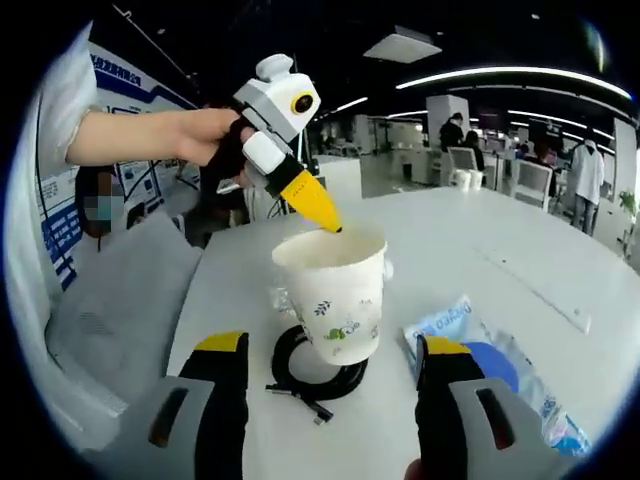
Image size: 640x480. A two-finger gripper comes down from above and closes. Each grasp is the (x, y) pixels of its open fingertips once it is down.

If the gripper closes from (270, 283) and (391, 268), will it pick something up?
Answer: Yes

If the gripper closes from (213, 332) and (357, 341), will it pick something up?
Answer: No

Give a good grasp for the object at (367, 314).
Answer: [[266, 287], [396, 271]]

